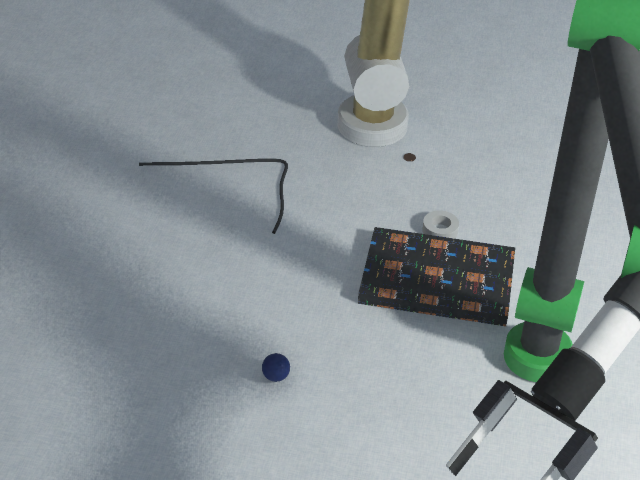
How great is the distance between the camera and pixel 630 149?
128.0cm

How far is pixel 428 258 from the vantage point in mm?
1822

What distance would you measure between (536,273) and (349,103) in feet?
2.100

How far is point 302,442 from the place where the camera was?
158.0 centimetres

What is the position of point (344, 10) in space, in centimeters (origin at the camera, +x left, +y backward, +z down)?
(-5.0, -240.2, -46.6)

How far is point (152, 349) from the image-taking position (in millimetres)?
1698

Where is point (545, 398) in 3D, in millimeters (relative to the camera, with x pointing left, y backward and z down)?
(-233, -1223, 164)

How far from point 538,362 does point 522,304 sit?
10.4 cm

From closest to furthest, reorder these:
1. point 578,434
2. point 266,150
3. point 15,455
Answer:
point 578,434, point 15,455, point 266,150

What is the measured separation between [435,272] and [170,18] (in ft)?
2.904

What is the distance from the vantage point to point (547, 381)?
1.229m

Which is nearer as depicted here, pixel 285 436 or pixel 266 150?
pixel 285 436

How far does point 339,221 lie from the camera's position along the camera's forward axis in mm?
1916

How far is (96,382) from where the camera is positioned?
1649mm

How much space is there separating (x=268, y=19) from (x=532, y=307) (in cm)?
101.7

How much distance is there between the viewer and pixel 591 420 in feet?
5.318

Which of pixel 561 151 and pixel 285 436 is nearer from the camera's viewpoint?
pixel 561 151
